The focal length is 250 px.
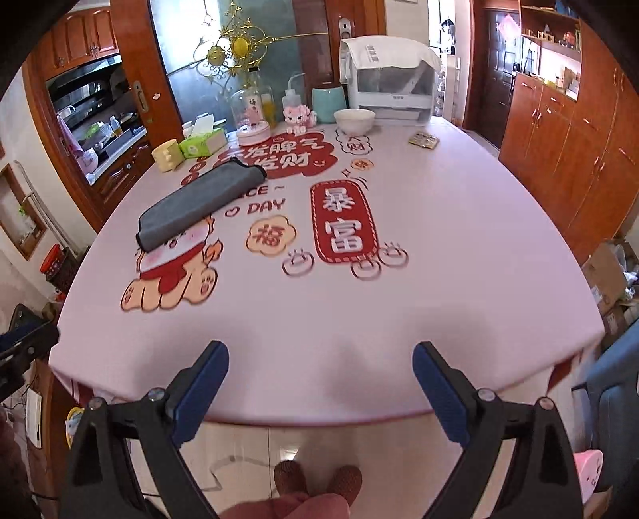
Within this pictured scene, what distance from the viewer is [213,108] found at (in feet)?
2.317

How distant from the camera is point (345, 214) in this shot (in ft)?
1.285

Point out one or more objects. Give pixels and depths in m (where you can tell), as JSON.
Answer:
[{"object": "glass dome", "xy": [250, 113]}, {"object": "teal cup", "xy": [328, 104], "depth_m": 0.624}, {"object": "white bowl", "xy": [355, 119], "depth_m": 0.541}, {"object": "covered appliance", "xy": [389, 83], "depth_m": 0.522}]

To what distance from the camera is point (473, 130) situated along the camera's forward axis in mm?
2457

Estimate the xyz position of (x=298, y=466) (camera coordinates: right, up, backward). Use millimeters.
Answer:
(-81, -715, -699)

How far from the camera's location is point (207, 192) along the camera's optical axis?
469 mm

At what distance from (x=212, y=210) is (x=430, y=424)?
1019 millimetres

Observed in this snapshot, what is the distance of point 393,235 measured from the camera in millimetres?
355

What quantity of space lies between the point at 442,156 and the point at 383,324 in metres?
0.478

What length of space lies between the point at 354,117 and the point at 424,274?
50.3 centimetres

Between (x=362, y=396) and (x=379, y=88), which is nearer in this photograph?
(x=362, y=396)

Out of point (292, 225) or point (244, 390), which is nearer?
point (244, 390)

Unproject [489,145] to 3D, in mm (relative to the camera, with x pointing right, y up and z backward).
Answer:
(2078, 1589, -2176)

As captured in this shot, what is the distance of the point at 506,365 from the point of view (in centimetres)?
21.8

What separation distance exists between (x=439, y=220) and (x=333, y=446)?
0.852 m

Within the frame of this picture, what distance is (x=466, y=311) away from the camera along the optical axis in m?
0.268

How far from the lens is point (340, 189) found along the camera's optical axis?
438mm

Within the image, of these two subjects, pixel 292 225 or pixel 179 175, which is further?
pixel 179 175
